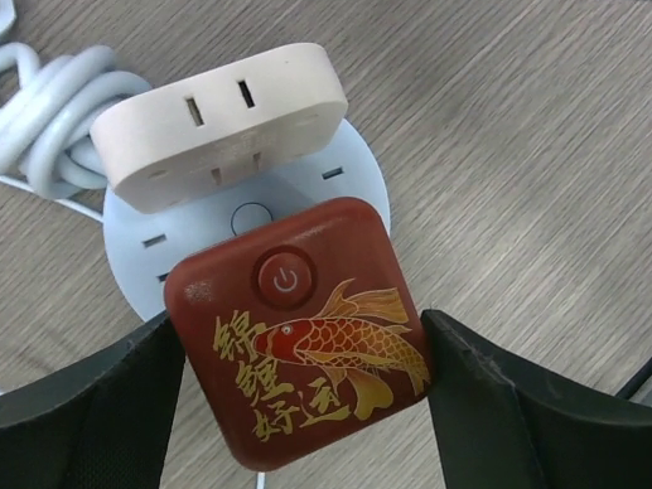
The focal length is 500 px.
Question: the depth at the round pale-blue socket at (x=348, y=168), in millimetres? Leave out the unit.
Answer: 179

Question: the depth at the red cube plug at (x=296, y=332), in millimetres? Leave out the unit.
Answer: 115

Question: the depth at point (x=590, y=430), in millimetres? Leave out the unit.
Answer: 61

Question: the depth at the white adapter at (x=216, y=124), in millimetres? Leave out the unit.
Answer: 112

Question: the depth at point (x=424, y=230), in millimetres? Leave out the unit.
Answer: 211

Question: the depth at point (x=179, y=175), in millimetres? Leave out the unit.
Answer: 127

